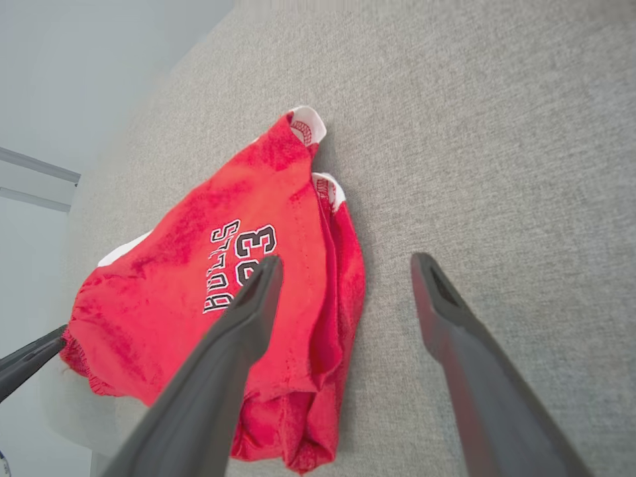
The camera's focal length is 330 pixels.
(1) From this vantage point, how far off is point x=525, y=148?
Solution: 0.12 metres
(2) Point x=507, y=239 or point x=307, y=309, which one's closer?
Solution: Point x=507, y=239
(3) Give a pixel on the garment, and its distance along the optical axis in m. If it isn't there, say not visible.
Solution: x=187, y=284, 0.23 metres
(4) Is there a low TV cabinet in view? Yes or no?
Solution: No
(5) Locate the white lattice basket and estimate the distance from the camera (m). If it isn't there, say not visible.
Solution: not visible
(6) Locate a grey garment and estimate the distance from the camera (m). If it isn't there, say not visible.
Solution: not visible
